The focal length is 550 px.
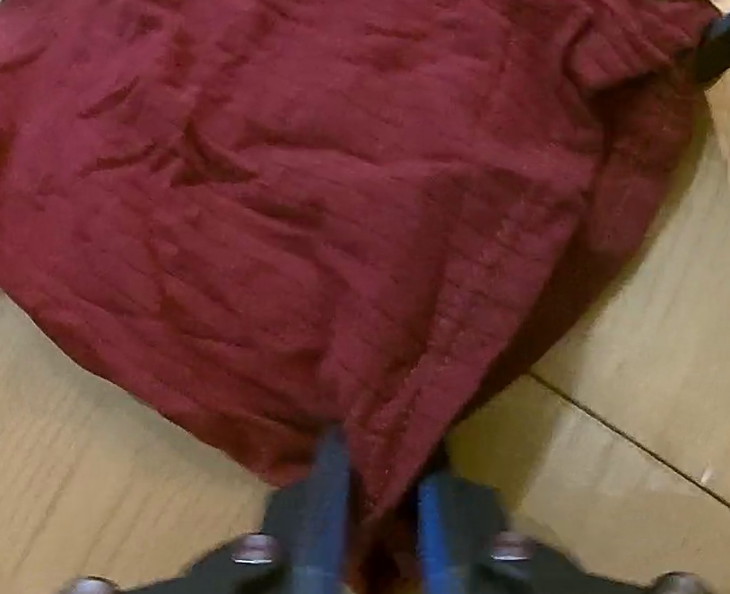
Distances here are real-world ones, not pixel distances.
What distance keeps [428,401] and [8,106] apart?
182 mm

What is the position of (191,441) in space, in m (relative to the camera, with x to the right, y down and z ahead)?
(-0.053, 0.044, 0.160)

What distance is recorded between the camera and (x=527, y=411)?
0.510 ft

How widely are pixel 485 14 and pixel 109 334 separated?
0.504 ft

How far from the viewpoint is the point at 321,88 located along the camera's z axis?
0.530 ft

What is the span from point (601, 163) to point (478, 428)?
0.291ft

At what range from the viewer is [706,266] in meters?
0.161

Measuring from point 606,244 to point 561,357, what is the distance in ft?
0.121

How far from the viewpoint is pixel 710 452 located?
147mm

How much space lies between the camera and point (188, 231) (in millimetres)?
156

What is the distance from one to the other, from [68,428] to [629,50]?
21.7 centimetres

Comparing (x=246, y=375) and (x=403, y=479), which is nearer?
(x=403, y=479)

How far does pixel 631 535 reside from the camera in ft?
0.472

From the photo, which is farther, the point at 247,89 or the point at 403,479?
the point at 247,89

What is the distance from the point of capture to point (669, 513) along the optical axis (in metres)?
0.144

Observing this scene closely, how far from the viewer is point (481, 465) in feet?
0.503

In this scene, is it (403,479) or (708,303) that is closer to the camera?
(403,479)

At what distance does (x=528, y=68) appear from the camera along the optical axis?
0.509 ft

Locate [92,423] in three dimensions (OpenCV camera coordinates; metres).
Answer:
(-0.089, 0.041, 0.163)

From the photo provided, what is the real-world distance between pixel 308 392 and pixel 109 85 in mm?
124

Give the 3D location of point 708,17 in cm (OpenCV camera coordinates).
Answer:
(11.8, -9.8, 14.9)
